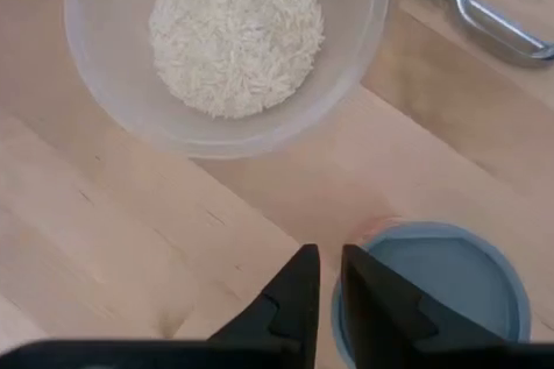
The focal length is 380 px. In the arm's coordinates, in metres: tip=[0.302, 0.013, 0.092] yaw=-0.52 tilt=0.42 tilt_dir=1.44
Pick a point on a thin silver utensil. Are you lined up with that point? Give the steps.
Thin silver utensil: pixel (504, 28)
Spot straight below the gripper: (350, 232)
Offset right in the image ≈ 0.084 m
Offset up in the image ≈ 0.111 m
Image right, in the arm's axes = (cos(yaw), sin(yaw)) = (cos(-0.52), sin(-0.52)) = (0.868, -0.497)
Image up, in the arm's axes = (-sin(yaw), cos(yaw)) = (0.497, 0.868)
Move = offset right · image right + offset up · image up = 0.084 · (0.868, -0.497) + 0.111 · (0.497, 0.868) = (0.128, 0.055) m
Goal = tip + move = (0.302, 0.013) + (0.128, 0.055) = (0.430, 0.068) m
Length of the move = √(0.128² + 0.055²) = 0.139 m
Lined up (within 0.02 m)? 0.139 ≥ 0.02, so no
